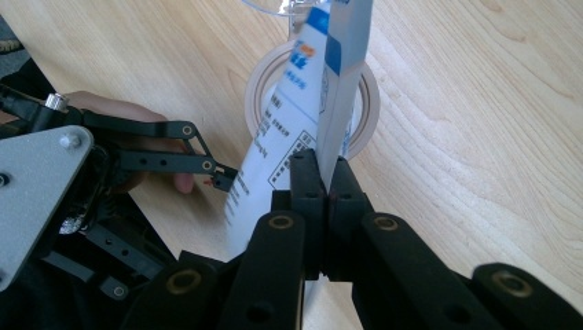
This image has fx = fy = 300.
Work out how far pixel (99, 150) is from the camera's viewpoint.
=> Approx. 14.9 cm.
Work out whether pixel (260, 99) or pixel (292, 92) is the more distant one.
=> Pixel (260, 99).
Straight-line distance, pixel (327, 184) to pixel (250, 94)?
=> Approx. 10.4 cm.
